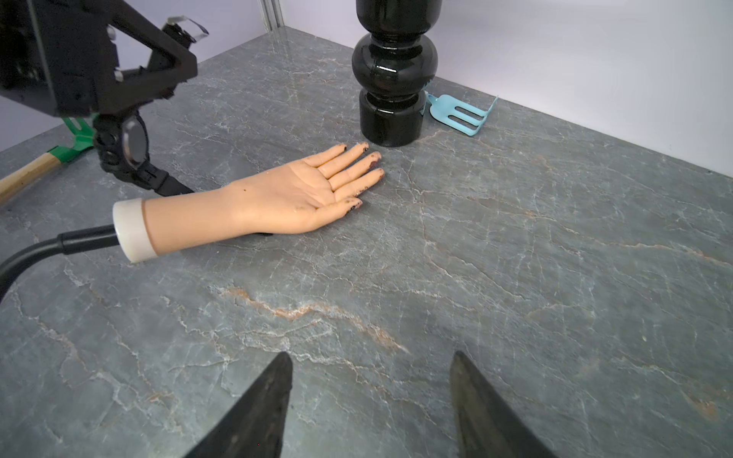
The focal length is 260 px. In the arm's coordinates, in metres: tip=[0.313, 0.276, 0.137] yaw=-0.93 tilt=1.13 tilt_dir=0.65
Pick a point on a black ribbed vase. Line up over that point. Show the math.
Black ribbed vase: at (395, 56)
Going straight down, the gripper lands at: (374, 405)
Offset right in the image ≈ 0.026 m
Offset up in the image ≈ 0.291 m
Image right, in the arm's axes = (cos(yaw), sin(yaw)) = (cos(-0.93), sin(-0.93)) = (0.598, -0.802)
Image up, in the arm's axes = (-sin(yaw), cos(yaw)) = (0.802, 0.598)
Move = offset right · image right + offset up · image up = 0.026 · (0.598, -0.802) + 0.291 · (0.802, 0.598) = (0.249, 0.153) m
New position = tip + move = (0.313, 0.276) + (0.249, 0.153) = (0.562, 0.429) m
Length of the move = √(0.249² + 0.153²) = 0.292 m
Lined up to begin with (within 0.02 m)? 0.292 ≥ 0.02, so no
